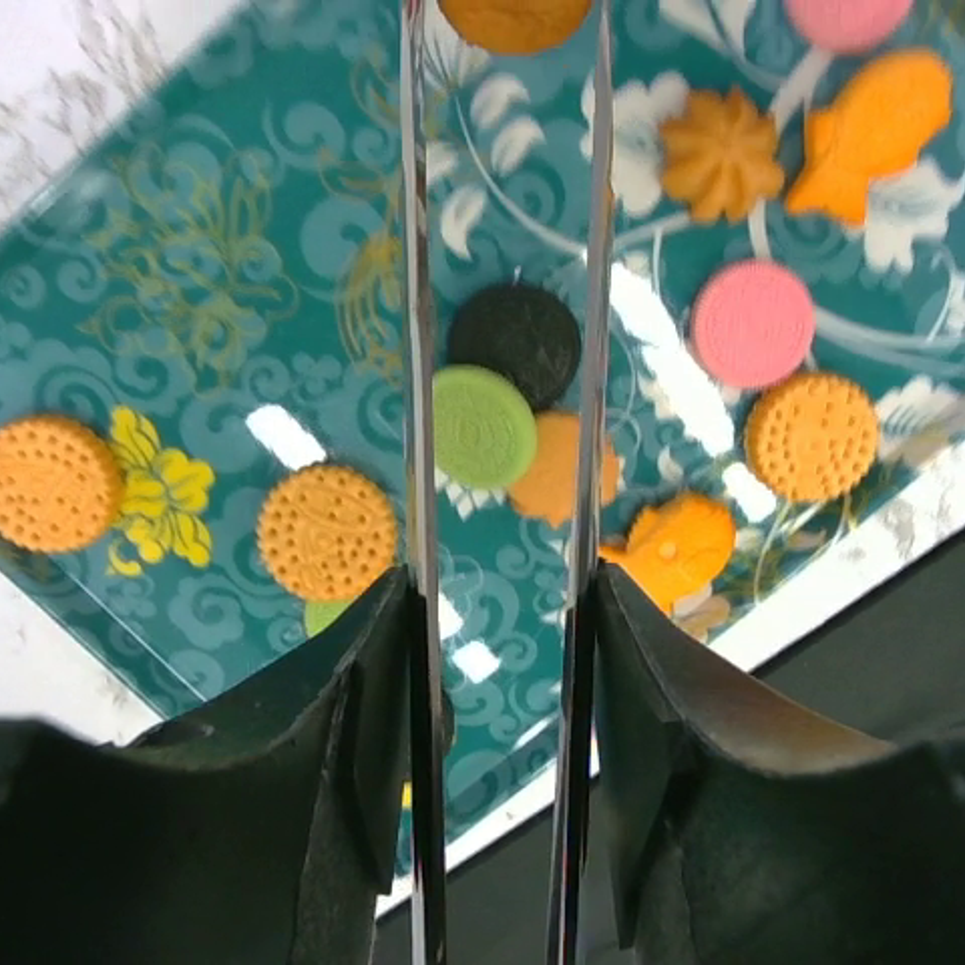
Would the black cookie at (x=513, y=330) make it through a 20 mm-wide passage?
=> No.
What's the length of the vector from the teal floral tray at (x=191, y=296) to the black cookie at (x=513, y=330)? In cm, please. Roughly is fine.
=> 11
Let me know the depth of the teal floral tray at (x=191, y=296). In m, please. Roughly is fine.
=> 0.27
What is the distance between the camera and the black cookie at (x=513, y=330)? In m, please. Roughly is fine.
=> 0.26
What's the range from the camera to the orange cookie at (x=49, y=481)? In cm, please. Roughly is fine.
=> 27
